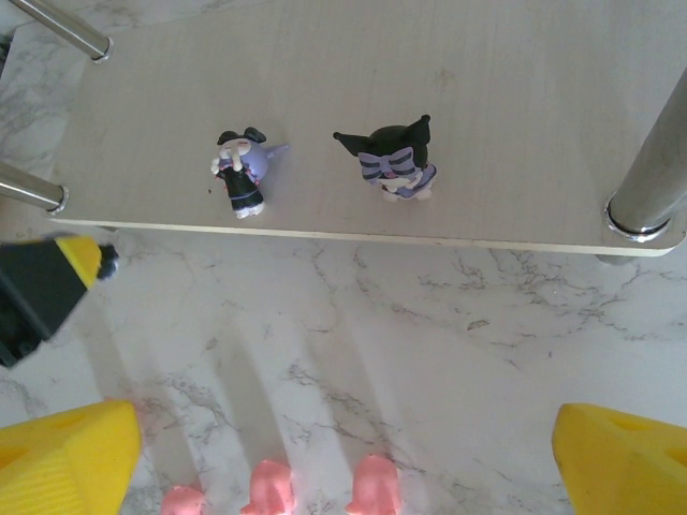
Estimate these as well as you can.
### To aim at the pale board at (544, 93), where should the TCP go, across and up or down?
116mm right, 58mm up

### From the tips of the fingers, how far is it to the dark figurine at (392, 156)?
156mm

### If the gripper moves 100mm in the direction it points, is it still short of the pale board at (544, 93), or not?
Yes

